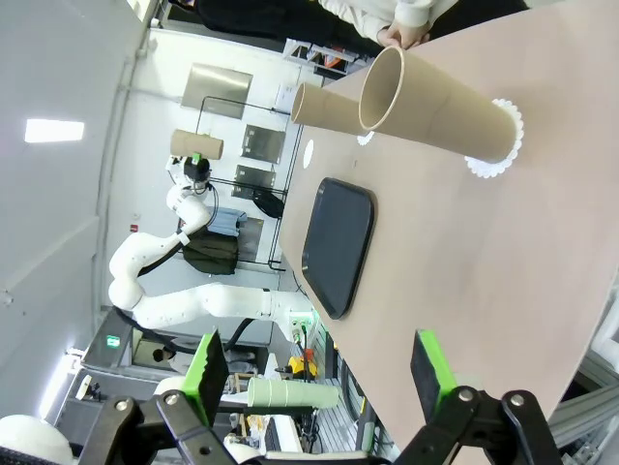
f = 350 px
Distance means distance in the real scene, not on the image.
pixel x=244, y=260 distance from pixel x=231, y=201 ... 82 cm
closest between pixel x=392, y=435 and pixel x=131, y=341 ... Pixel x=392, y=435
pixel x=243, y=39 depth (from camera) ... 398 cm
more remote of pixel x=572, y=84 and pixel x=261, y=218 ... Pixel x=261, y=218
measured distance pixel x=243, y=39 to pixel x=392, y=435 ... 468 cm
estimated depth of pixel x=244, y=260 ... 470 cm
